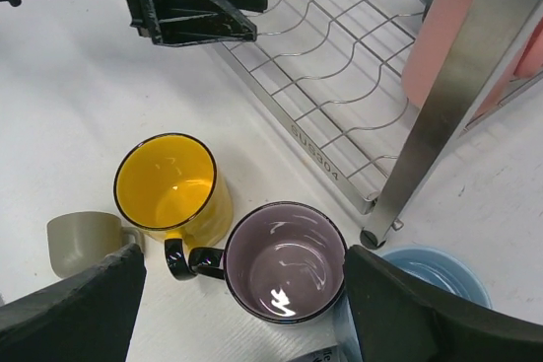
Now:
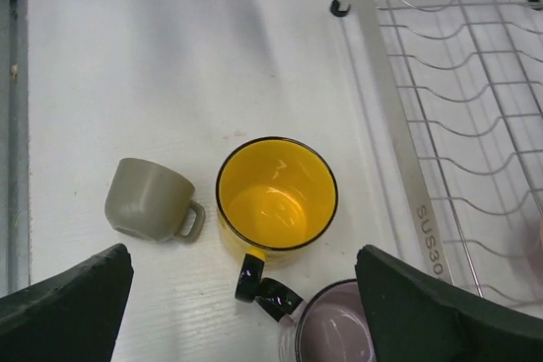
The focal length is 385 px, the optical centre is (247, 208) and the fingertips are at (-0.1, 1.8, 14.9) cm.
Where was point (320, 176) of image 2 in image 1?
[194, 148]
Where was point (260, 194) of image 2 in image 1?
[177, 191]
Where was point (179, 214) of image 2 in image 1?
[116, 242]
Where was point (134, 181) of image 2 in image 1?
[63, 235]
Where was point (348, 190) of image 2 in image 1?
[243, 147]
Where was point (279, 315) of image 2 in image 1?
[221, 273]
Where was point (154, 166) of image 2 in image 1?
[73, 215]
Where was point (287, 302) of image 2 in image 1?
[216, 259]
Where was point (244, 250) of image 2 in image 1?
[164, 238]
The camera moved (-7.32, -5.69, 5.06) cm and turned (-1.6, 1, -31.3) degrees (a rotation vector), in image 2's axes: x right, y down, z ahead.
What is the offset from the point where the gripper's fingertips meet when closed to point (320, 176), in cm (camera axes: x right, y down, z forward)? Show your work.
Match in image 1: (194, 148)
Lens distortion: small
Without the rotation = (194, 148) rotated by (1.6, -1, 31.3) degrees = (229, 117)
Disparity in x = 229 - 320 = -91 px
Pixels from centre = 229 - 247 = -18 px
Depth = (focal length · move right - pixels from centre · move ahead) / disparity = (385 · (-7.32) - (-18) · 5.06) / (-91) = (-2818.2 - (-91.08)) / (-91) = -2727.12 / (-91) = 30.0 cm
Right of the camera = (x - centre x) · depth / focal length = (320 - 247) · 30.0 / 385 = 5.7 cm
Down from the camera = (y - centre y) · depth / focal length = (176 - 208) · 30.0 / 385 = -2.5 cm
Offset = (right, down, depth) - fingertips = (5.7, -2.5, 30.0) - (-0.1, 1.8, 14.9) = (5.8, -4.3, 15.1) cm
Is that point where the fingertips would close? no
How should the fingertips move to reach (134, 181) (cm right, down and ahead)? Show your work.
Match in image 1: (63, 235)
Lens distortion: small
Without the rotation = (63, 235) rotated by (1.6, -1, 31.3) degrees = (70, 123)
Disparity in x = 70 - 134 = -64 px
Pixels from centre = 70 - 247 = -177 px
Depth = (focal length · move right - pixels from centre · move ahead) / disparity = (385 · (-7.32) - (-177) · 5.06) / (-64) = (-2818.2 - (-895.62)) / (-64) = -1922.58 / (-64) = 30.0 cm
Right of the camera = (x - centre x) · depth / focal length = (134 - 247) · 30.0 / 385 = -8.8 cm
Down from the camera = (y - centre y) · depth / focal length = (181 - 208) · 30.0 / 385 = -2.1 cm
Offset = (right, down, depth) - fingertips = (-8.8, -2.1, 30.0) - (-0.1, 1.8, 14.9) = (-8.7, -3.9, 15.1) cm
Is that point where the fingertips would close? no
